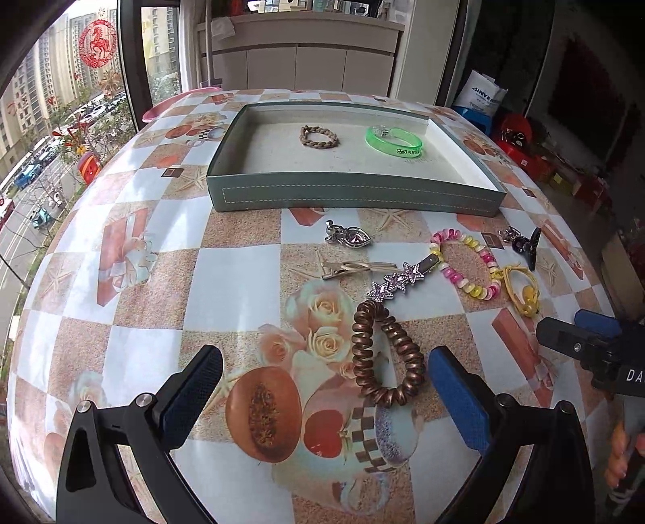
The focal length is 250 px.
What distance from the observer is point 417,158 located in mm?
273

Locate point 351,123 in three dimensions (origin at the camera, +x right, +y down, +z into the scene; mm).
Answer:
(40, -228, 323)

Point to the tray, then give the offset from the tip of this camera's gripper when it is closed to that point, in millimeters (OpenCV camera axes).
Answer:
(355, 193), offset (25, -103, 68)

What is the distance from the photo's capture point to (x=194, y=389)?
0.256 ft

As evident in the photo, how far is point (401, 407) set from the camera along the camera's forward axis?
0.392 feet

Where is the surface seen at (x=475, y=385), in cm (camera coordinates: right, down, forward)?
(5.5, 4.0, 7.3)

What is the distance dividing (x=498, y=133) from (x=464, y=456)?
2103mm

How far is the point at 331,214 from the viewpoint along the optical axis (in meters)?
0.202

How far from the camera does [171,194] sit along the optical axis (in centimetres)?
20.4

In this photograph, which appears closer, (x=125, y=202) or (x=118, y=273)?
(x=118, y=273)

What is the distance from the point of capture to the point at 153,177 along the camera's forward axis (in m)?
0.216

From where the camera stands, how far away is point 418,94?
111.6 cm

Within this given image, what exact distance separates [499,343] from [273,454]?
165 millimetres

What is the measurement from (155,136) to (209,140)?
0.115 meters

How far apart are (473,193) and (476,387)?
19.7 cm

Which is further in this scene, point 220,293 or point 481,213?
point 481,213

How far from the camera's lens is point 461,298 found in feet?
0.541

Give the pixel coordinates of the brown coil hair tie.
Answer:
[383, 355]

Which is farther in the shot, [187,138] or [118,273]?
[187,138]
